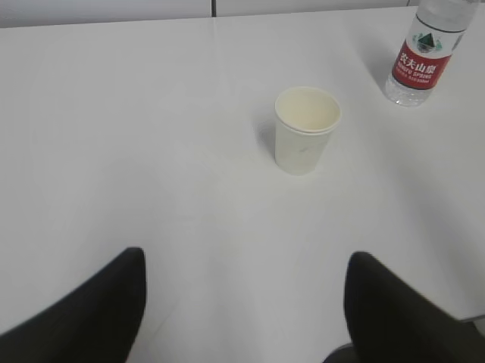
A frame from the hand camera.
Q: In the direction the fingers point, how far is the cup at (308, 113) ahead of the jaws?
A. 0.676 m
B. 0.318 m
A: B
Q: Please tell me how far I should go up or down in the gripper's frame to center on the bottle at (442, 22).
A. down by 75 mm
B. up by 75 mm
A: B
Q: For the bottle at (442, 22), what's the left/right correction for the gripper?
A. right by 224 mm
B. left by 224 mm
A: A
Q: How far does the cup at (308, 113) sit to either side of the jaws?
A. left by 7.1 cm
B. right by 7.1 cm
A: B
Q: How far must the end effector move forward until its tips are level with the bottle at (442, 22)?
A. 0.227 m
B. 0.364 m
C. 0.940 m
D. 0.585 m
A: B
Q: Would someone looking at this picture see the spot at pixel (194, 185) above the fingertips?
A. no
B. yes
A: B
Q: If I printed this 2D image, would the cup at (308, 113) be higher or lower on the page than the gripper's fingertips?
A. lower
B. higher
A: B
